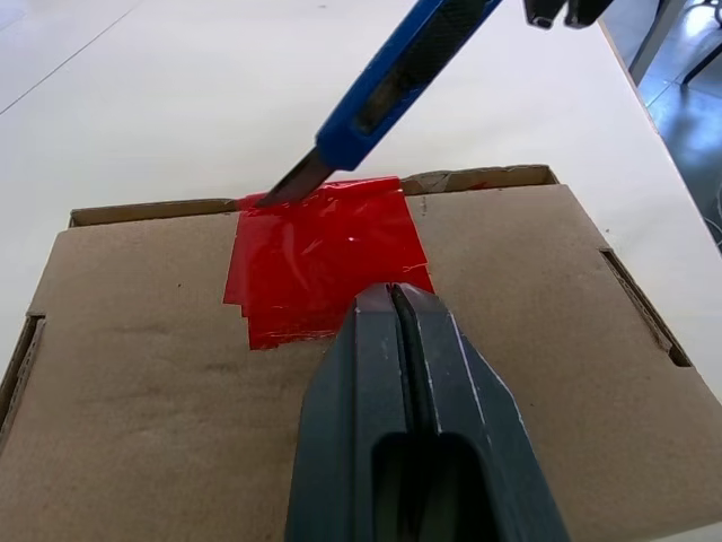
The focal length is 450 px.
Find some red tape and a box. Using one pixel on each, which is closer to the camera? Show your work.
Red tape: pixel (305, 256), depth ≈ 11.2 cm
Box: pixel (149, 429), depth ≈ 8.7 cm
Depths: 8.7 < 11.2
Closer: box
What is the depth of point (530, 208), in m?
0.130
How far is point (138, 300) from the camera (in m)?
0.108
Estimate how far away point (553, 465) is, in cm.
8.2
